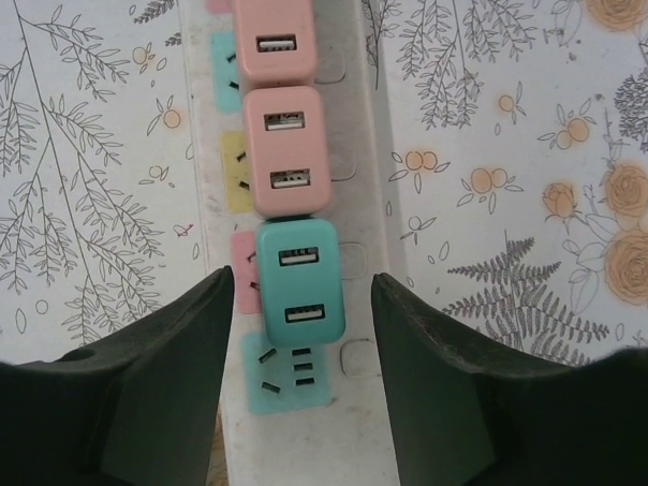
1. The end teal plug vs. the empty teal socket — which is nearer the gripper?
Between the end teal plug and the empty teal socket, the end effector is closest to the end teal plug.
